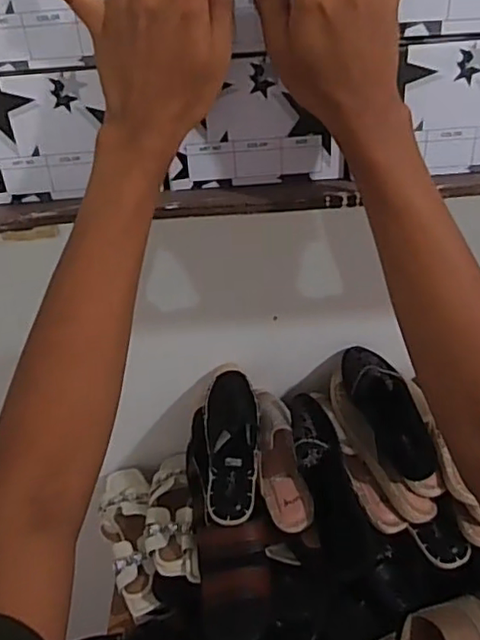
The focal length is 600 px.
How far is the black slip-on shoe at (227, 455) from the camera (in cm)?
90.3
